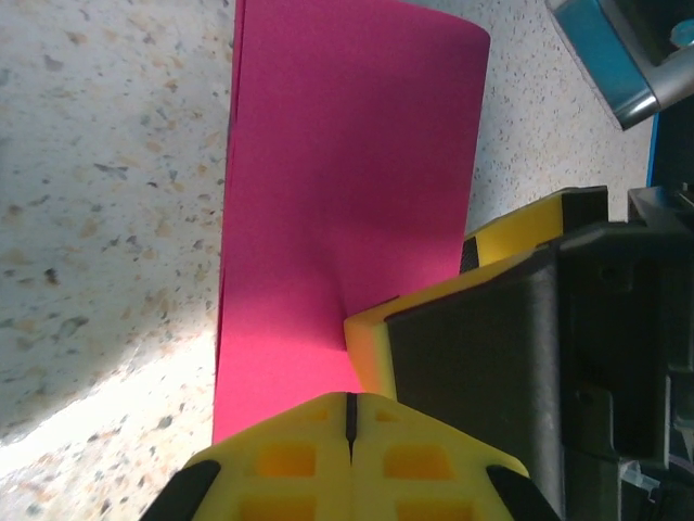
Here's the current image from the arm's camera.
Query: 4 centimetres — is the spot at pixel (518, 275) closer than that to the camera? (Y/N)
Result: N
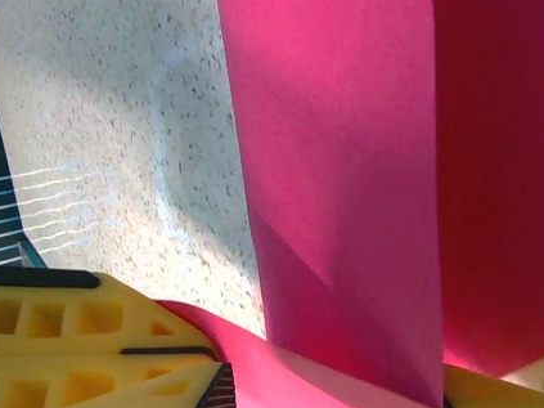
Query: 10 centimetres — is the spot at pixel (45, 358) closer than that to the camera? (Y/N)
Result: N
